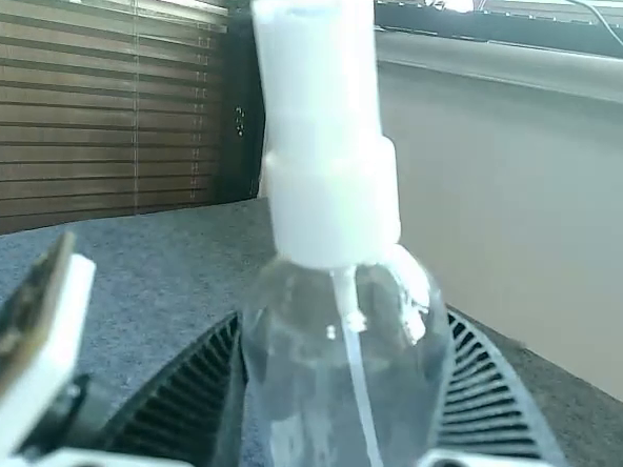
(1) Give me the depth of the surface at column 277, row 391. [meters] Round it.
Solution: 0.10 meters.
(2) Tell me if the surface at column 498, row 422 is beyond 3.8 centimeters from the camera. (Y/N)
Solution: Y.
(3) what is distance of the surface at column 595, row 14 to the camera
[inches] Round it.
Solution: 16 inches.
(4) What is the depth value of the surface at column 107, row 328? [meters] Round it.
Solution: 0.41 meters.
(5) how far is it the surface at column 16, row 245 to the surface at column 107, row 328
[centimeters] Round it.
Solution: 20 centimeters.
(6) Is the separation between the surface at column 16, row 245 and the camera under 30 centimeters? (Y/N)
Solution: N.
